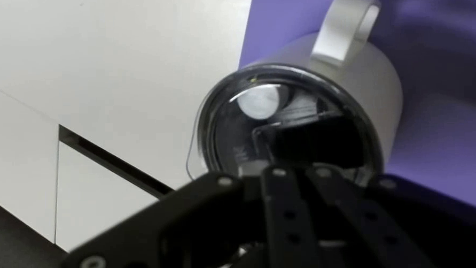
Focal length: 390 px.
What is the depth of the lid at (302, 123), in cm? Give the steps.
Actual size ≈ 7.4 cm
Opposite edges: (196, 119), (371, 126)
Size in pixels = √((371 − 196)² + (126 − 119)²) = 175 px
Distance = focal length × actual size ÷ size in pixels = 390 × 7.4 ÷ 175 = 16.5 cm
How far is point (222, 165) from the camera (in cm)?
18.7
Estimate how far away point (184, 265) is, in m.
0.106
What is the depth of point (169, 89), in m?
0.322
